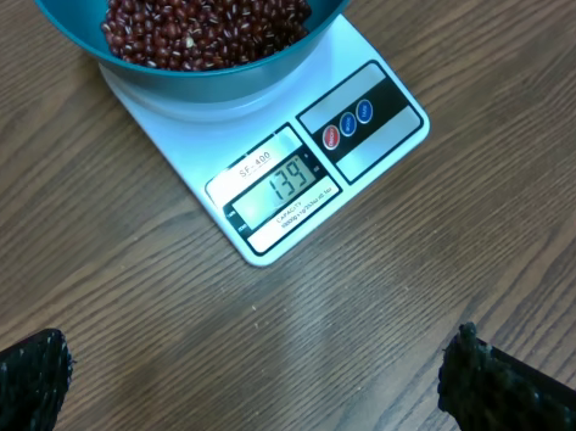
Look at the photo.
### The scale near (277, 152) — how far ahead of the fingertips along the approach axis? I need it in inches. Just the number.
6.6

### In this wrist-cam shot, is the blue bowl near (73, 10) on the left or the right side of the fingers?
left

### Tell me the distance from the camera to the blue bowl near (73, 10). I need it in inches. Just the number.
8.0

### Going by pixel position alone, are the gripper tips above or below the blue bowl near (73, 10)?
below

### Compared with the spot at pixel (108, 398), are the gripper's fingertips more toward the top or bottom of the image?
top

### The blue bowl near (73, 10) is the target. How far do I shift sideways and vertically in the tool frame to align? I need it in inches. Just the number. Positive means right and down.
(-3.9, -3.0)

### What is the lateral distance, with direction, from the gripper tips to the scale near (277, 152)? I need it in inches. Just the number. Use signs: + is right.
+0.3

